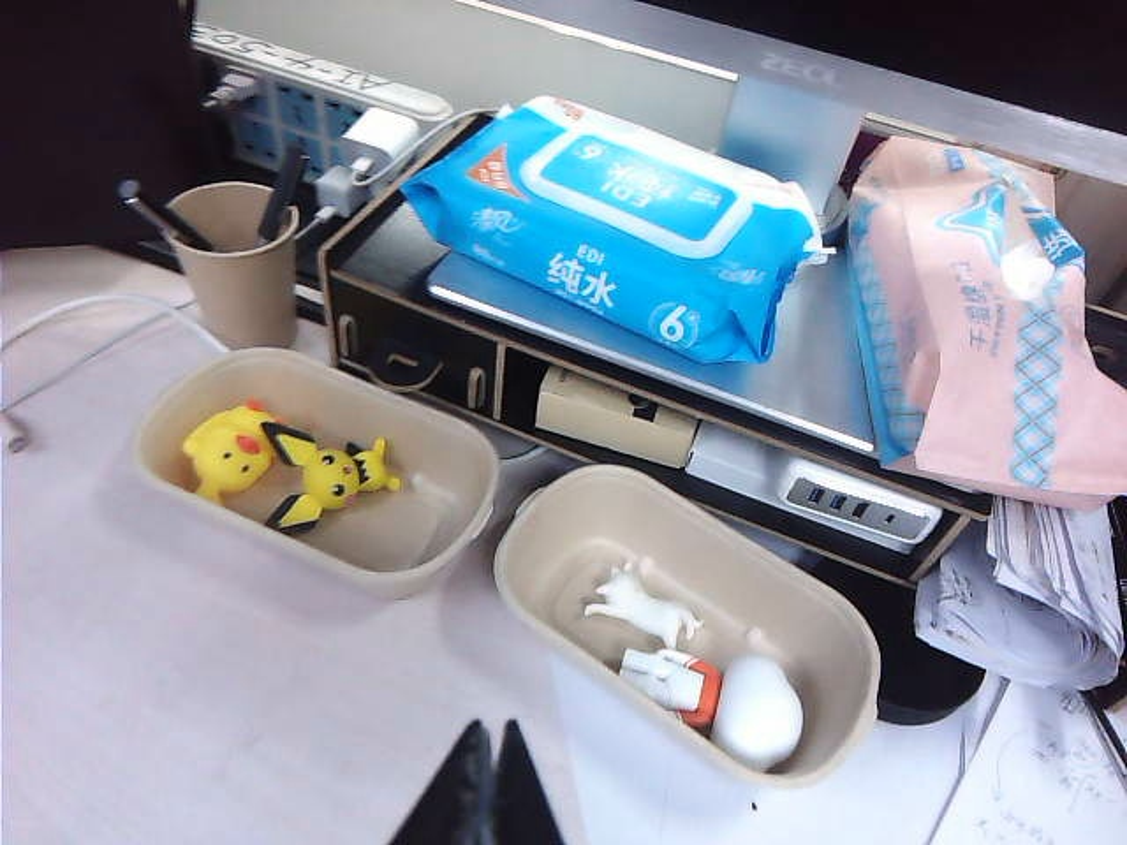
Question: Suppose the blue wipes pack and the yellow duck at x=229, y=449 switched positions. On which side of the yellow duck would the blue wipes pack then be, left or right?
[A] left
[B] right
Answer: [A] left

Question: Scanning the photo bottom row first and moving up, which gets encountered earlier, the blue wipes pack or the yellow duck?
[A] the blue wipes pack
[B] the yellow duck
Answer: [B] the yellow duck

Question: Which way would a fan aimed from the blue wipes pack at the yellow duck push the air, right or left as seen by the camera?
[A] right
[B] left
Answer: [B] left

